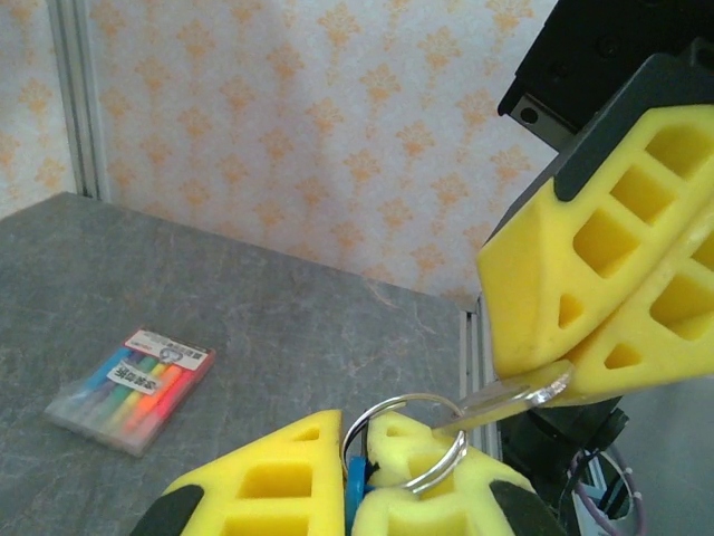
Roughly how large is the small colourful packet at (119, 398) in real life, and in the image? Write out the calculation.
True span ≈ 12.8 cm
Opposite edges: (90, 436), (168, 337)
Span in the image = √((168 − 90)² + (436 − 337)²) = 126 px
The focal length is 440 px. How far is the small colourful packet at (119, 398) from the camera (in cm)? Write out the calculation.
Distance from the camera = focal length × true span / span in the image = 440 × 12.8 / 126 = 44.7 cm
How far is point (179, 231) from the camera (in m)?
0.721
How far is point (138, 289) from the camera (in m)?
0.582
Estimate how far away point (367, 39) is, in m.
0.601
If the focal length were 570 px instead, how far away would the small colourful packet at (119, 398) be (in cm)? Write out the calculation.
Distance from the camera = focal length × true span / span in the image = 570 × 12.8 / 126 = 57.9 cm
